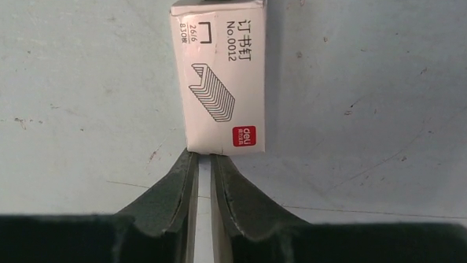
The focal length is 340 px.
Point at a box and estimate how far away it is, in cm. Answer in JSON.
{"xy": [217, 26], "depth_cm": 10.6}
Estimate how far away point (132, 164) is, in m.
0.156
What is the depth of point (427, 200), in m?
0.161
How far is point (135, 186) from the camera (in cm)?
16.2
